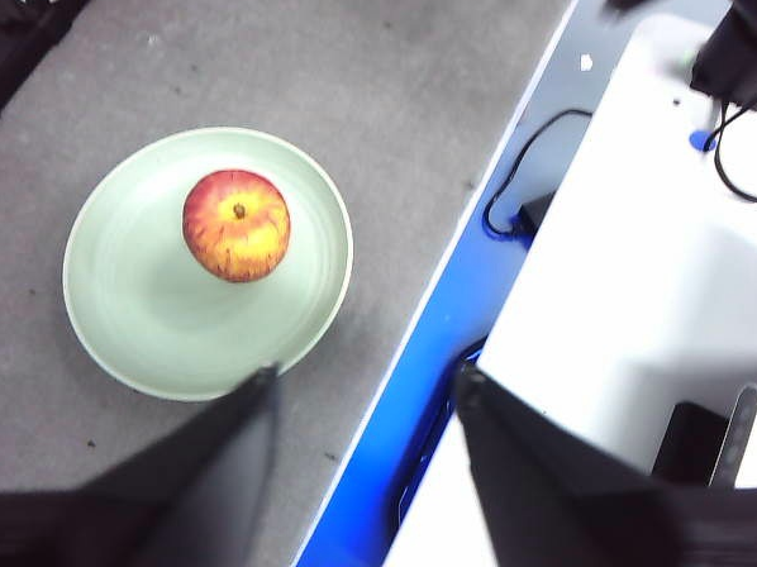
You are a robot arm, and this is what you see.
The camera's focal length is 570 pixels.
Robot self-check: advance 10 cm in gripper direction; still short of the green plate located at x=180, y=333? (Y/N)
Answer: Y.
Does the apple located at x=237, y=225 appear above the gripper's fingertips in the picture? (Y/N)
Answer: Y.
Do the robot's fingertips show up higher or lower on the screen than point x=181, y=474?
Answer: In the photo, the robot's fingertips appear higher than point x=181, y=474.
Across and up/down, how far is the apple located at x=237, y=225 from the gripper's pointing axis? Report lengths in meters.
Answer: To line the gripper up with the apple located at x=237, y=225 in its own frame, it should move 0.082 m to the left and 0.031 m down.
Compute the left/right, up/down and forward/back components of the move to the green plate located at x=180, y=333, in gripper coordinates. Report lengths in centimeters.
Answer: The TCP reaches the green plate located at x=180, y=333 after a tool-frame translation of 13.3 cm to the left, 11.5 cm down and 24.7 cm forward.
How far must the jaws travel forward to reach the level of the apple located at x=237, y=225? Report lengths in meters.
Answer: About 0.229 m, forward only.
